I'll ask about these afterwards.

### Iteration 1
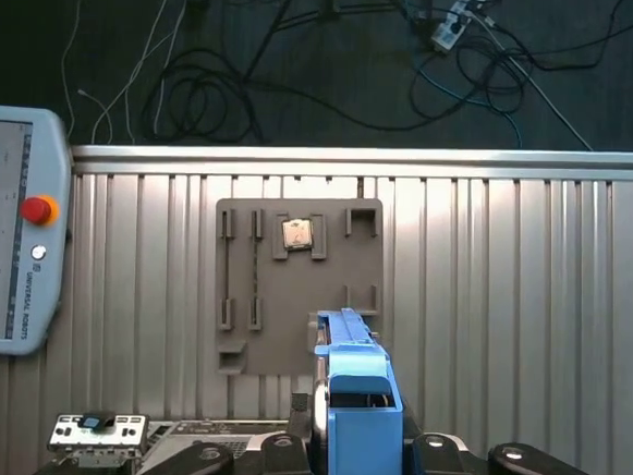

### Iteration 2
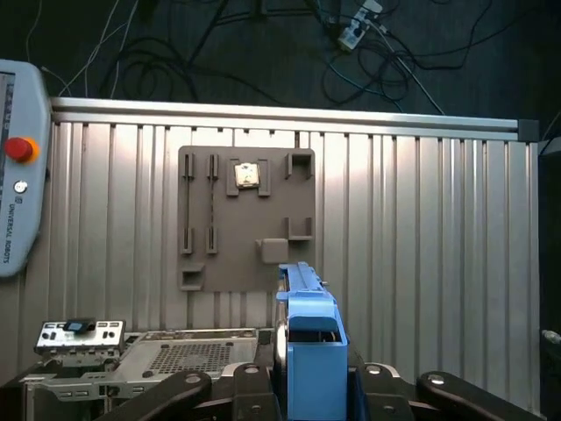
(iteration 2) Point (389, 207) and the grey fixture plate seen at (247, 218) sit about 23.0 cm from each other.
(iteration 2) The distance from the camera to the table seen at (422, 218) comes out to 56.7 cm.
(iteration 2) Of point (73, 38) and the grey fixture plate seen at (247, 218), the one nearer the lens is the grey fixture plate seen at (247, 218).
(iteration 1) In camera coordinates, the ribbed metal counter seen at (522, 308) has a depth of 53.8 cm.
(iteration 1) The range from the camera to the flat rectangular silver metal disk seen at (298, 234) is 52.9 cm.
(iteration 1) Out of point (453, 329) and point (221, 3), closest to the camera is point (453, 329).
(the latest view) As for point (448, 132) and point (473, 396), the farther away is point (448, 132).
